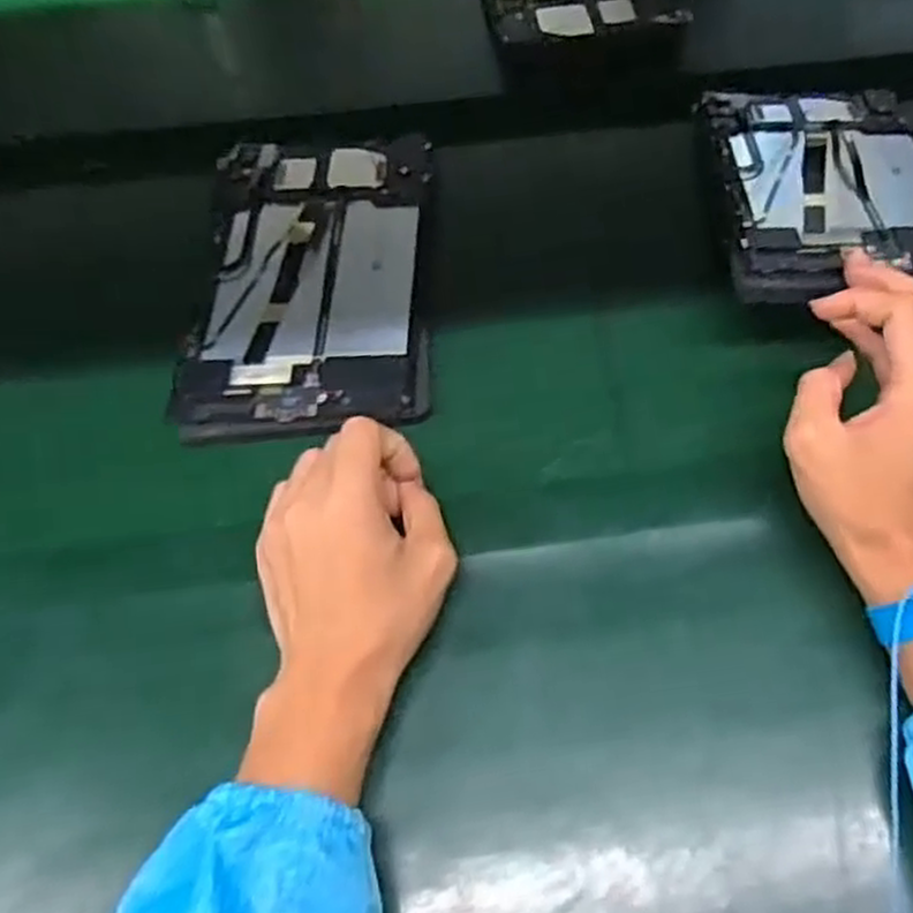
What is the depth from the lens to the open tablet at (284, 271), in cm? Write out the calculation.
Edges: (300, 148), (300, 435)
Actual span parallel to the image plane ≈ 19.3 cm
Span in pixels = 435 - 148 = 287 px
Focal length ≈ 880 px
Depth = focal length * actual span / span in pixels = 880 * 19.3 / 287 = 59.2 cm
